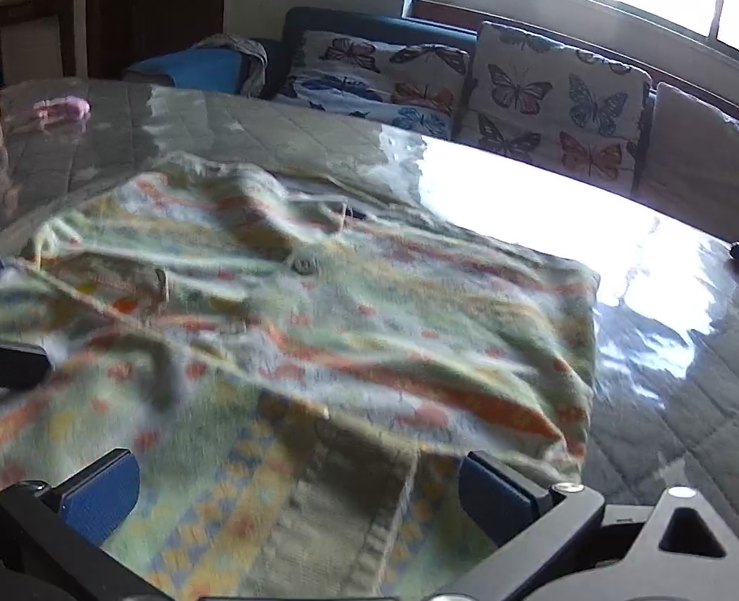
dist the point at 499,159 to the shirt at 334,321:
35.7 centimetres.
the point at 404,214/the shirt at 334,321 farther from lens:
The point at 404,214.
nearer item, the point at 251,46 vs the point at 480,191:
The point at 480,191.
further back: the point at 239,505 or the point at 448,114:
The point at 448,114.
